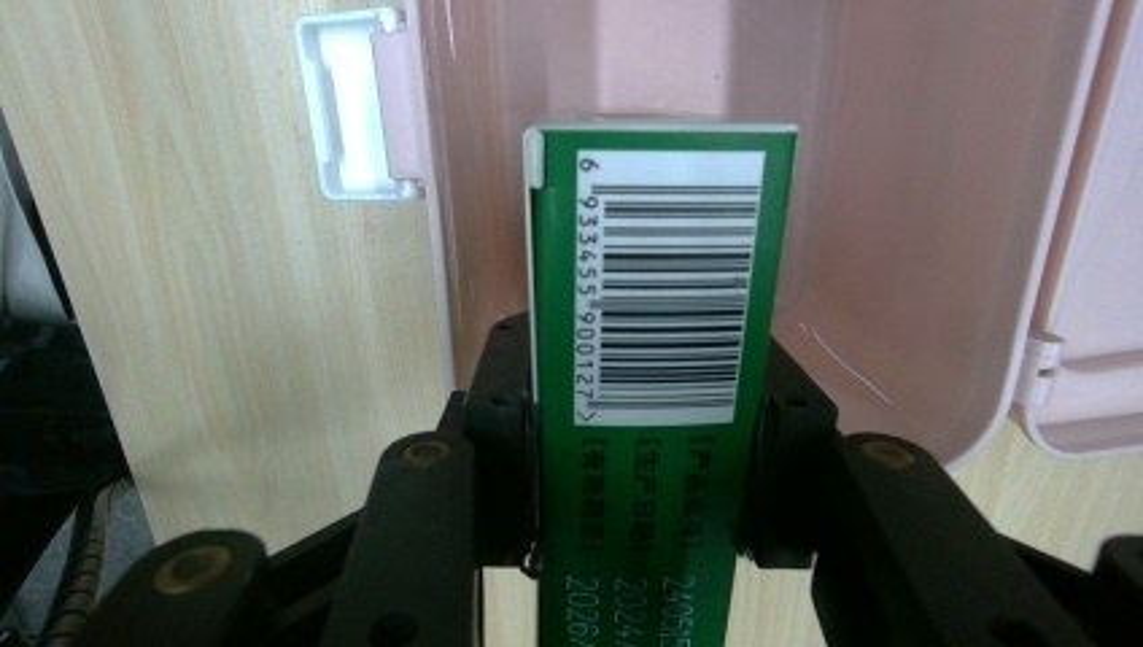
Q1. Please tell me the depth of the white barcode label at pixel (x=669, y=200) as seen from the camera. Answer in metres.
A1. 0.068

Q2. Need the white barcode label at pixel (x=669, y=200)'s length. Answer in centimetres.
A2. 3.5

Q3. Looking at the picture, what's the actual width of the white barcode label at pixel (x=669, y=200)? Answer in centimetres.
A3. 2.1

